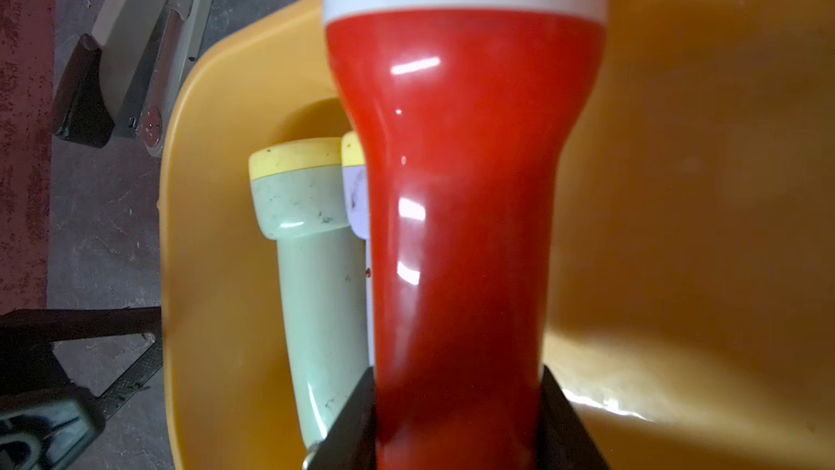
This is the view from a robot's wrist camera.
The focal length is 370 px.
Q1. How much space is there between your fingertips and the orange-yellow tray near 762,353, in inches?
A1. 3.3 inches

